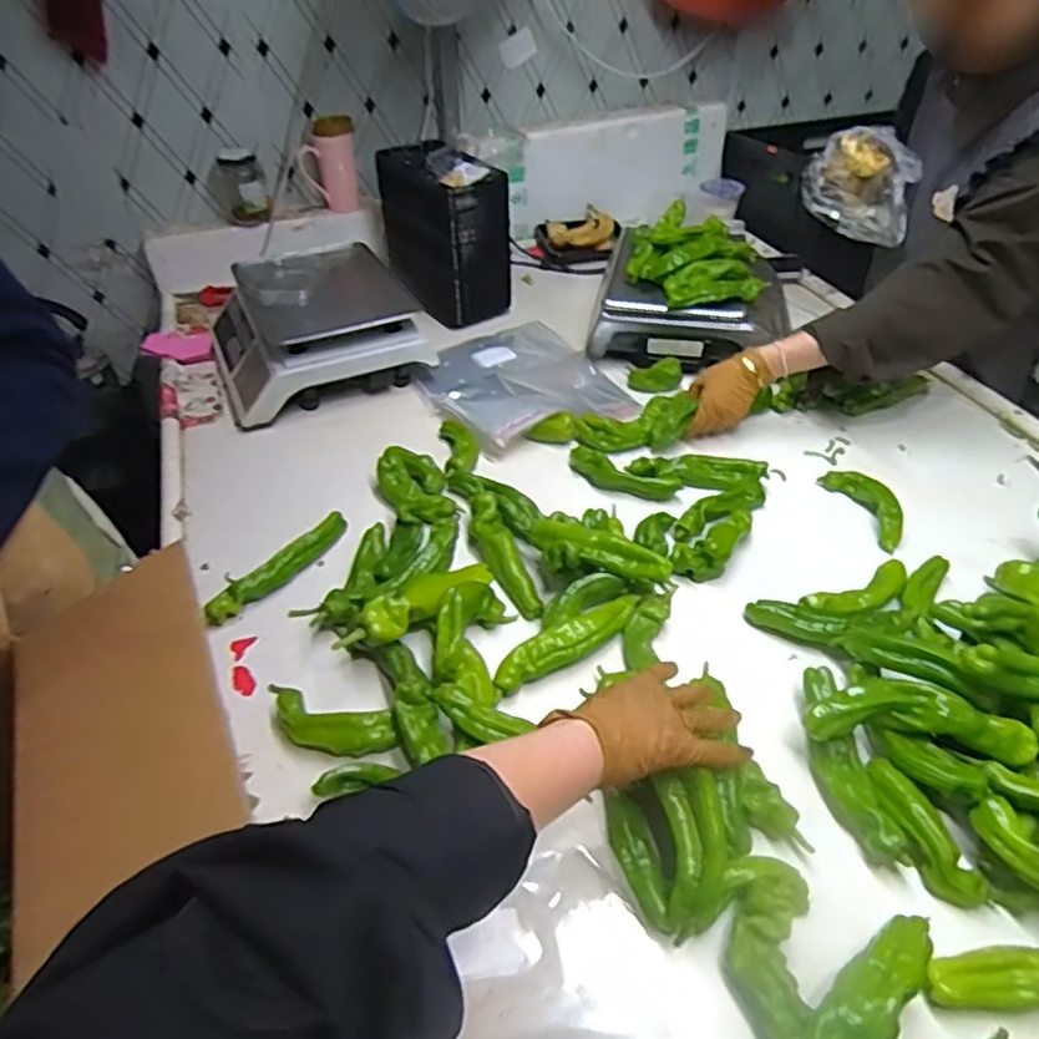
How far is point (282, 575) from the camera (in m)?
0.822
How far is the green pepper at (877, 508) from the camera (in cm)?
90.4
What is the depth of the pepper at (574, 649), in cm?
74.6
